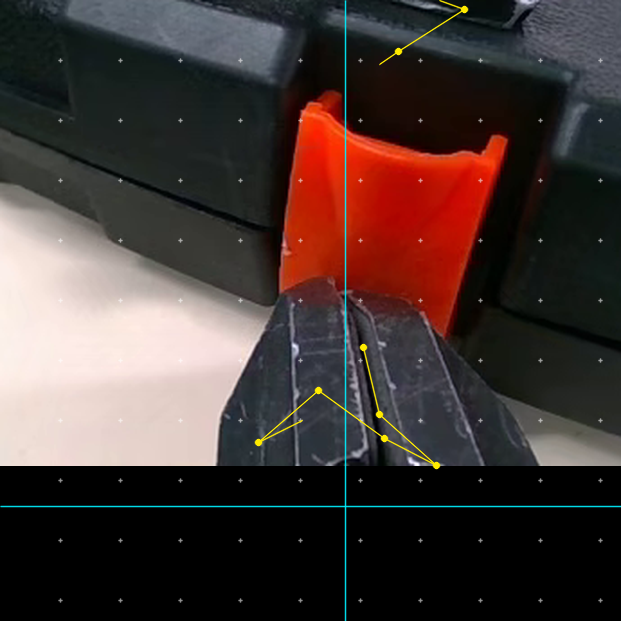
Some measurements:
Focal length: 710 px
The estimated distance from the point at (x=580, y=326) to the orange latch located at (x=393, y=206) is 3.4 cm.
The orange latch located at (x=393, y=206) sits 9.1 cm from the camera.
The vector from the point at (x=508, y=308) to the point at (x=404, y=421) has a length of 4.6 cm.
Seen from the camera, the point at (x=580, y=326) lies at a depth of 10.1 cm.
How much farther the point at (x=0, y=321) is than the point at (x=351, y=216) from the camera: 4.0 cm.
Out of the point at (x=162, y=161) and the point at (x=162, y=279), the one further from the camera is the point at (x=162, y=279).
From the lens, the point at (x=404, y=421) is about 6.4 cm away.
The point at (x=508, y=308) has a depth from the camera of 10.5 cm.
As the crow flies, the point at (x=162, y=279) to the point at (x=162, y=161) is 3.5 cm.
